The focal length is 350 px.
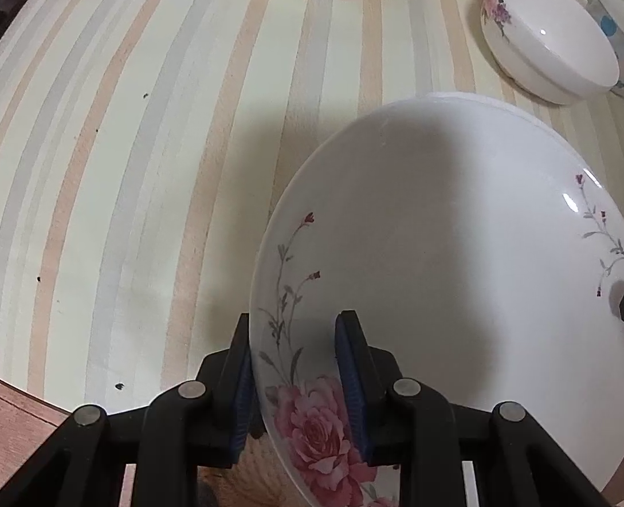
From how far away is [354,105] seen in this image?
7.09 inches

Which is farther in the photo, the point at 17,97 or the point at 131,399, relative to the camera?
the point at 17,97

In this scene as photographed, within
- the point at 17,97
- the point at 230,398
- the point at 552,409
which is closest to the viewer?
the point at 230,398

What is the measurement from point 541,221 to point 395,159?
92 mm

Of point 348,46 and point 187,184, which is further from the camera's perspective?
point 348,46

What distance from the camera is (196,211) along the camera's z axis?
162 mm

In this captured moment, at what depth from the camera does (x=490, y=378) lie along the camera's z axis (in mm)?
145

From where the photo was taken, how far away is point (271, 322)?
0.366ft

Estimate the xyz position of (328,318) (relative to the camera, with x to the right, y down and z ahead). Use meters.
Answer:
(0.006, 0.025, 0.133)

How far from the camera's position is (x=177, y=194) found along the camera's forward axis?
0.163 m

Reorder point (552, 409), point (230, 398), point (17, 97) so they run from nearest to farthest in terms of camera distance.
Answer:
point (230, 398)
point (552, 409)
point (17, 97)

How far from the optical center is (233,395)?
8.0 cm

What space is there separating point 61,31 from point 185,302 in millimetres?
234

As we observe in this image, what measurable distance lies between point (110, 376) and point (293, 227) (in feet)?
0.382

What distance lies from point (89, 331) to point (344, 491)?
0.137 metres

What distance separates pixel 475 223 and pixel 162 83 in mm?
187

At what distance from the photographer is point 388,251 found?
0.148m

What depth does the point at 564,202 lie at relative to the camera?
153 millimetres

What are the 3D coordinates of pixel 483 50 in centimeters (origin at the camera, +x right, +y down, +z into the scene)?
(12.7, -14.3, 20.0)

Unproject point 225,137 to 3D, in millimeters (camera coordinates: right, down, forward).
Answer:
(-44, -60, 170)

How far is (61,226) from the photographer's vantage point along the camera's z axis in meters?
0.154

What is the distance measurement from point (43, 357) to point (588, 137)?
38.8 centimetres
